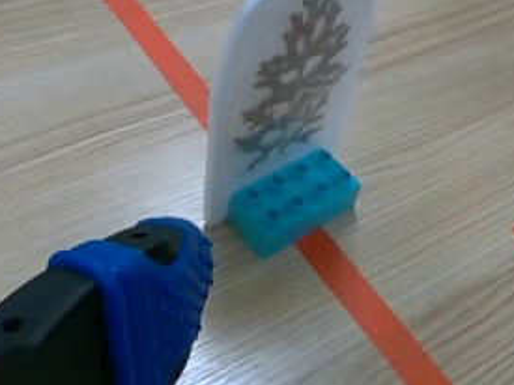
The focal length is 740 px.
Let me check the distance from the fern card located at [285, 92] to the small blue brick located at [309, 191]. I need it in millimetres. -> approximately 64 millimetres
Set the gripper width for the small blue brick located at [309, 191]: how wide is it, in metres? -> approximately 0.036 metres
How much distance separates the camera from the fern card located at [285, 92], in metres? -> approximately 0.340 metres
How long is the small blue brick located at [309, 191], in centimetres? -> approximately 6.6 centimetres
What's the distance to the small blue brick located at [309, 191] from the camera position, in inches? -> approximately 15.2 inches
